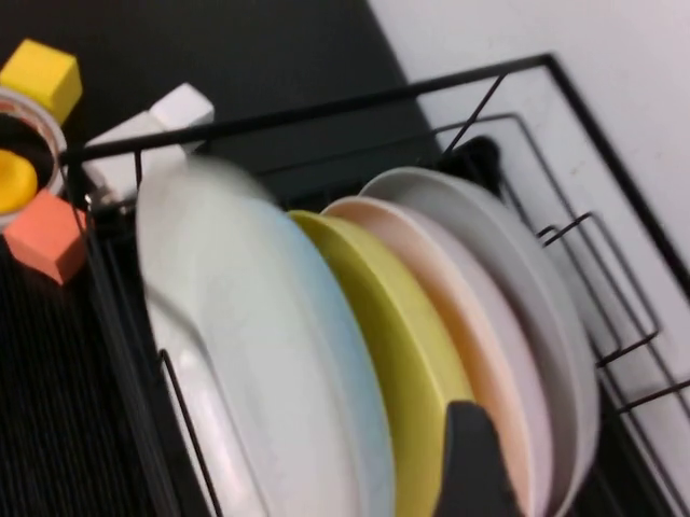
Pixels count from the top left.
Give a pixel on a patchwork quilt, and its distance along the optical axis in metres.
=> no patchwork quilt in this image
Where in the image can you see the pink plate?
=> (480, 357)
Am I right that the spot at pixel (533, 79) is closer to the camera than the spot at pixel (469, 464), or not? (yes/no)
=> no
